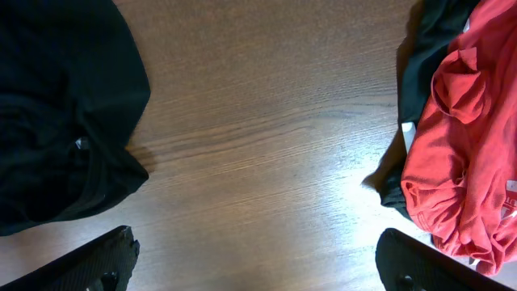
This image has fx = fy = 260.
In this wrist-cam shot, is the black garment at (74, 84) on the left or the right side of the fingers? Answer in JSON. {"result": "left"}
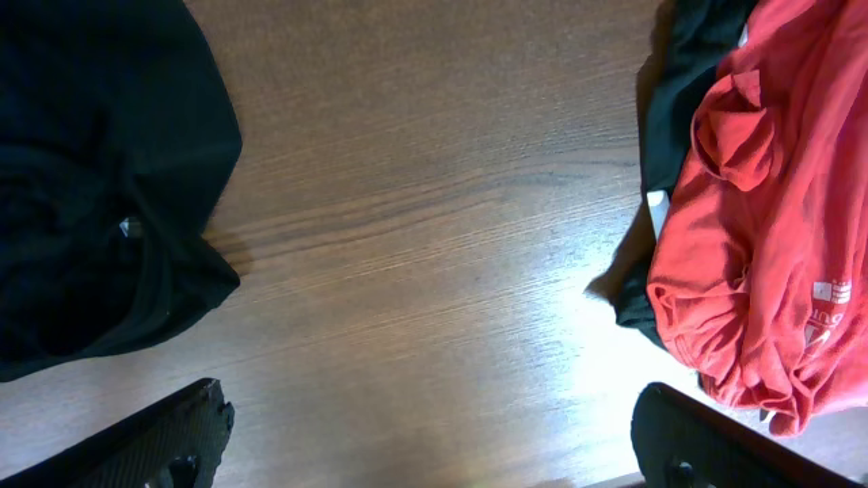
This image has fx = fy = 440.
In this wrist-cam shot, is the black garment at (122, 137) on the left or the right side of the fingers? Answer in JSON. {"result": "left"}
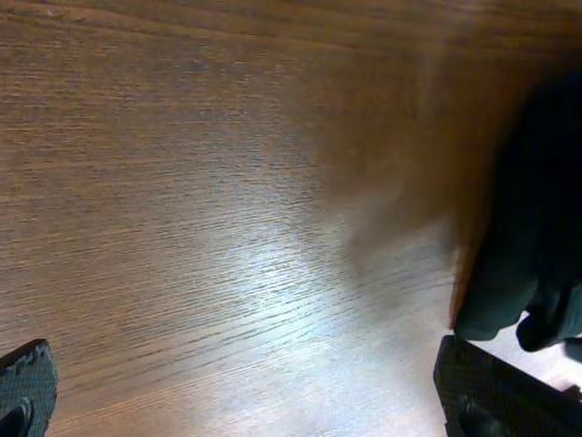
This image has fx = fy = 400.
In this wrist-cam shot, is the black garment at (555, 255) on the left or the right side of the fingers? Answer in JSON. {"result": "right"}
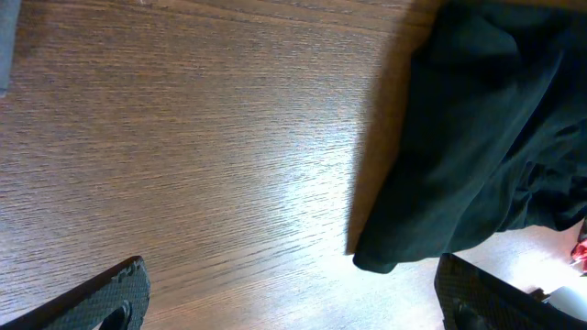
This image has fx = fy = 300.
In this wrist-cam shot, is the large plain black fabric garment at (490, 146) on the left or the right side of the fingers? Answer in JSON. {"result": "right"}
